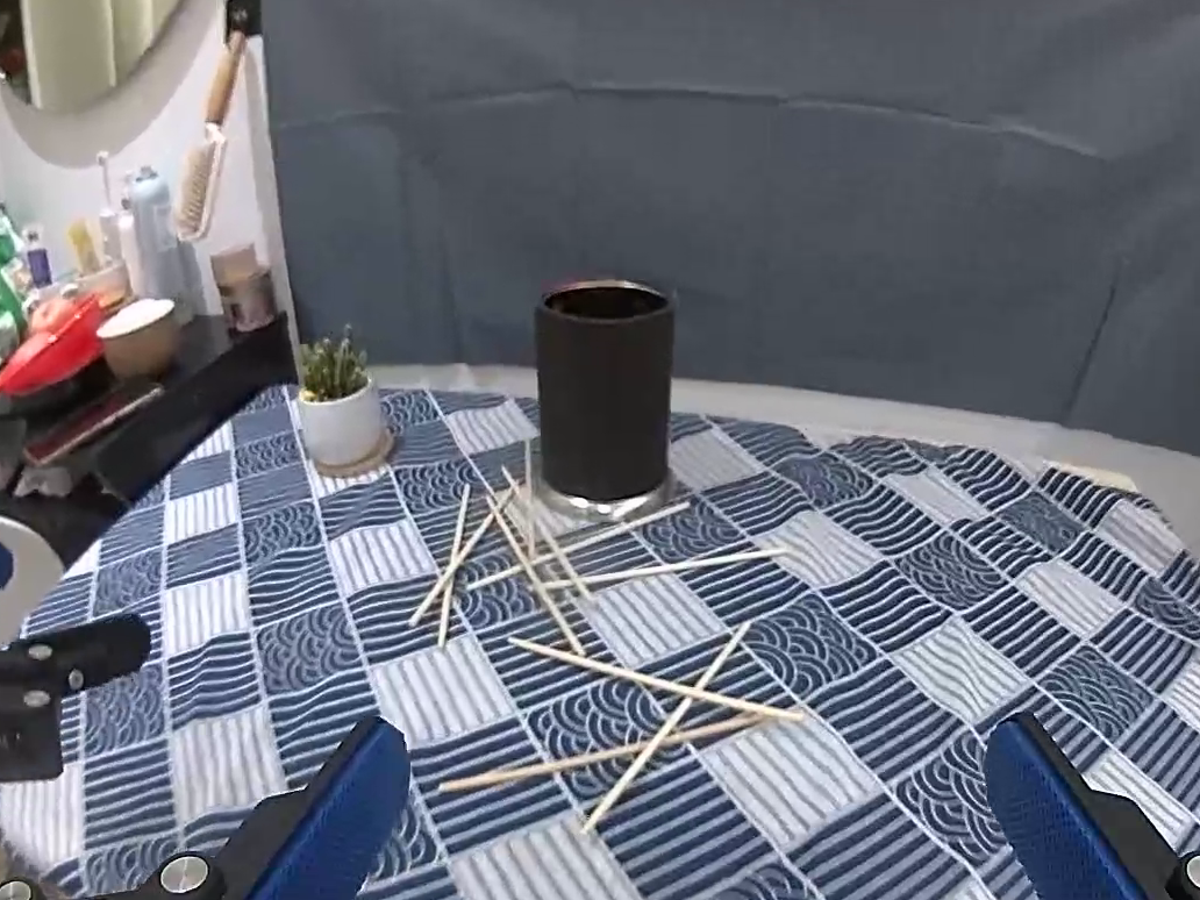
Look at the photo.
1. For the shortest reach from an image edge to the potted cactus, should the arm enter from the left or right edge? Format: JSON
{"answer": "left"}
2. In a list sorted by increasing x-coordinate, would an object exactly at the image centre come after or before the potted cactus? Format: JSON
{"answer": "after"}
